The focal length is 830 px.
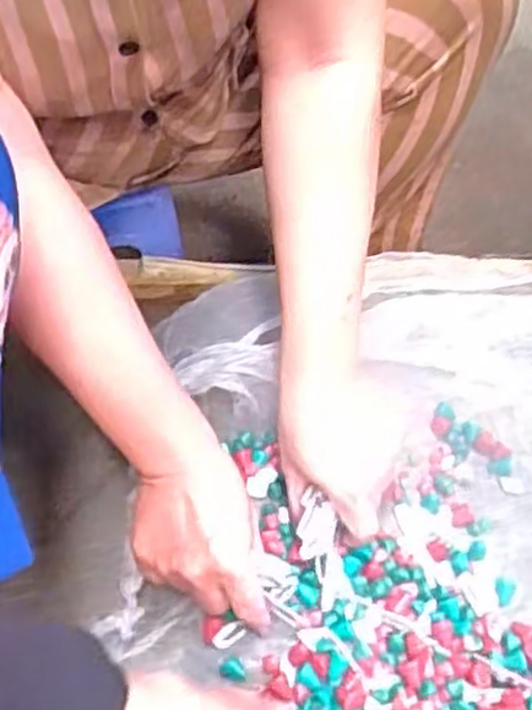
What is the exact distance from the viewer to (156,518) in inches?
20.65

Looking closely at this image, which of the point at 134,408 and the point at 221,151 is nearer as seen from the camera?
the point at 134,408

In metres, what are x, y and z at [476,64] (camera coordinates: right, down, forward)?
(0.165, -0.228, 0.639)

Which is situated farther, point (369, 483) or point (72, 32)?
point (369, 483)

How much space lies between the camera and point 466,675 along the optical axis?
0.546m

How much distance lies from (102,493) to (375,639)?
0.219 metres

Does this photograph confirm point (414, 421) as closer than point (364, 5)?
No

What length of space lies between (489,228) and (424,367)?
436 mm

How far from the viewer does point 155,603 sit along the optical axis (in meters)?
0.574

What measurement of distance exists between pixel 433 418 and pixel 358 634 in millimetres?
183

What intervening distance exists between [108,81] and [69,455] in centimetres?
29.4

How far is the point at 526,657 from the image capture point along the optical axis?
553 millimetres

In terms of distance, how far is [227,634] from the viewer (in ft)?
1.848

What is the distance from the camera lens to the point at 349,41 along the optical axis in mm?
500

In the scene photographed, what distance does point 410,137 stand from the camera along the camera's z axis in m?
0.684

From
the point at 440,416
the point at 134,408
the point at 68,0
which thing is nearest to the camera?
the point at 68,0

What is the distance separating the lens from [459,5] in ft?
1.967

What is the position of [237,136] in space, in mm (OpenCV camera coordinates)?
(-25, -190, 709)

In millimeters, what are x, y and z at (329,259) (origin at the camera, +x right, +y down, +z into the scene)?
(42, -64, 554)

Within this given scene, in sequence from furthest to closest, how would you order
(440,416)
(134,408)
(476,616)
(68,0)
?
1. (440,416)
2. (476,616)
3. (134,408)
4. (68,0)

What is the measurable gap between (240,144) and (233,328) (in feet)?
0.564

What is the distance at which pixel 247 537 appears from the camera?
1.764 feet

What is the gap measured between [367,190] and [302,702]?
1.072 feet
